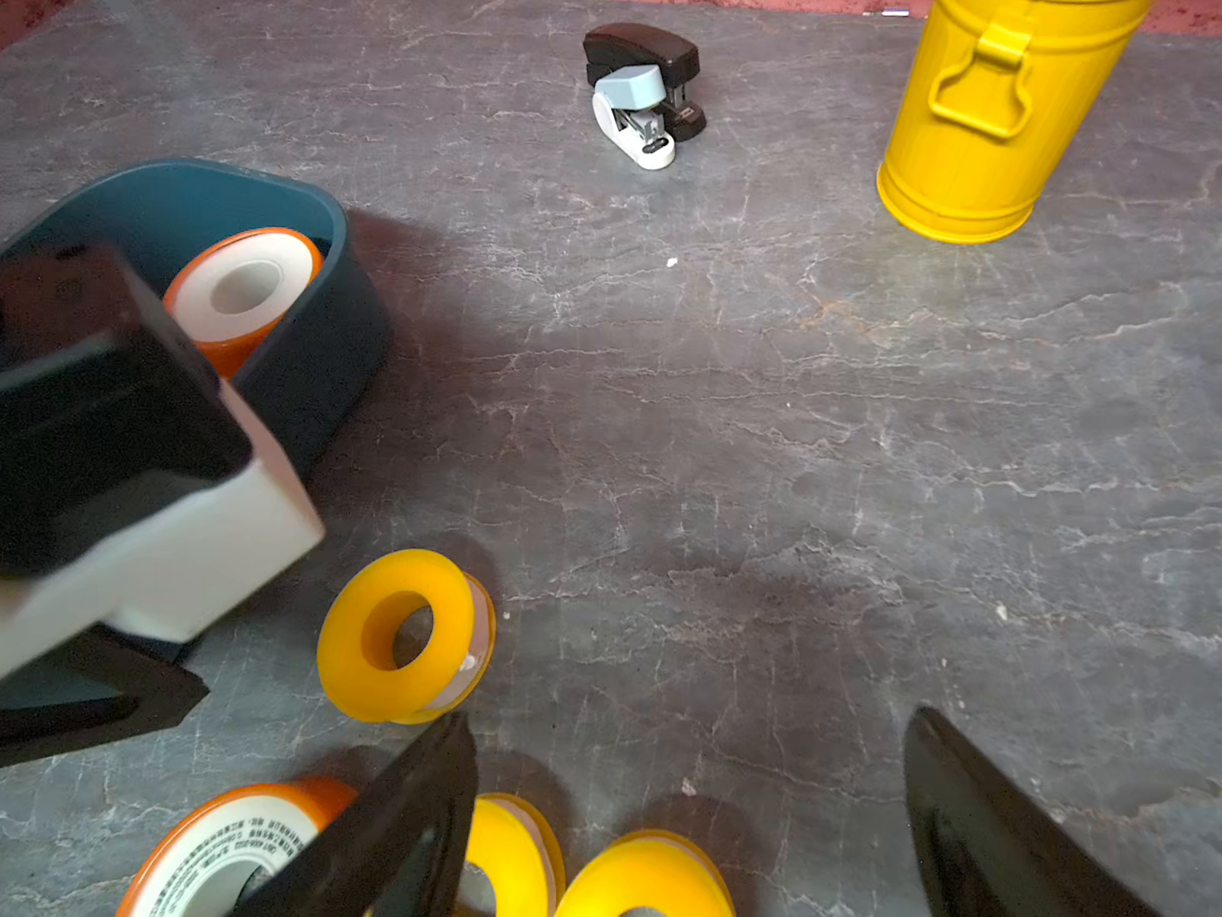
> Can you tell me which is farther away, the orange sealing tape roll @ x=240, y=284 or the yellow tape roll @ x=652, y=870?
The orange sealing tape roll
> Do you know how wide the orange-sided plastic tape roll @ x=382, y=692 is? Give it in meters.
Around 0.063 metres
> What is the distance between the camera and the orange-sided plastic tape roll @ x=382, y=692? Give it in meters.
Around 0.184 metres
